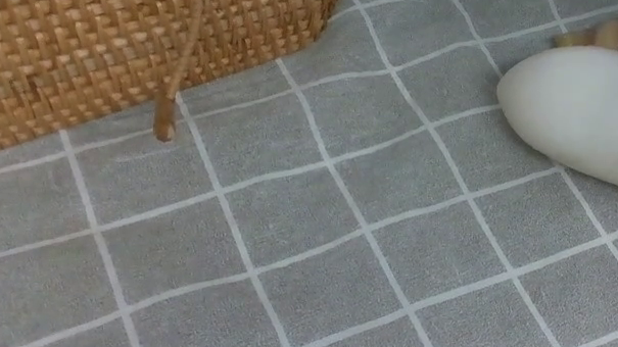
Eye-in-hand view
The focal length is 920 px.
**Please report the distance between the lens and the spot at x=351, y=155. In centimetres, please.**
40.3

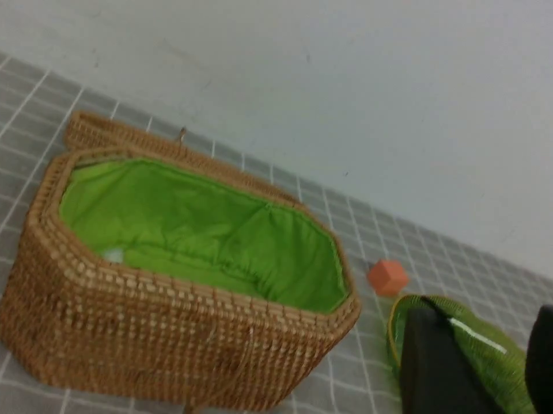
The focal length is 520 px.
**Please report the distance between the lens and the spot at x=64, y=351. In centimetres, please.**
36.6

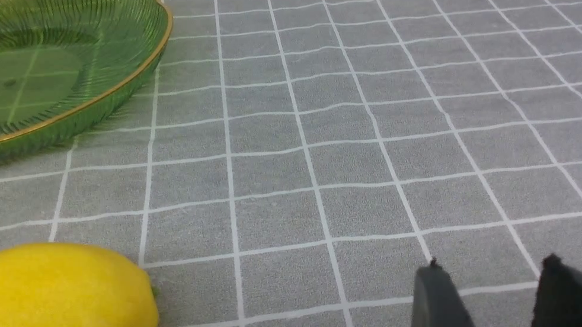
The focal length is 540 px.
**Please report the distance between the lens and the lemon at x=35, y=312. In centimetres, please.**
18.3

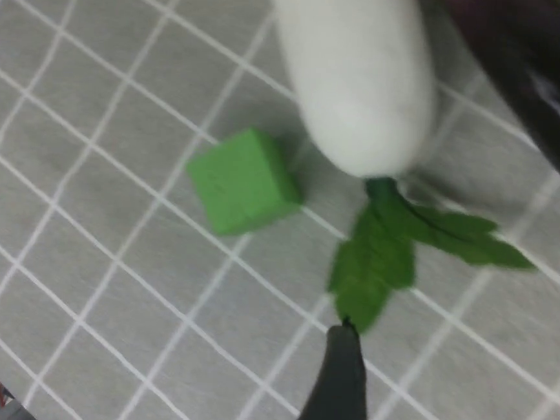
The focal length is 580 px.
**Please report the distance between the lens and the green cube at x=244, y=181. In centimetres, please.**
24.7

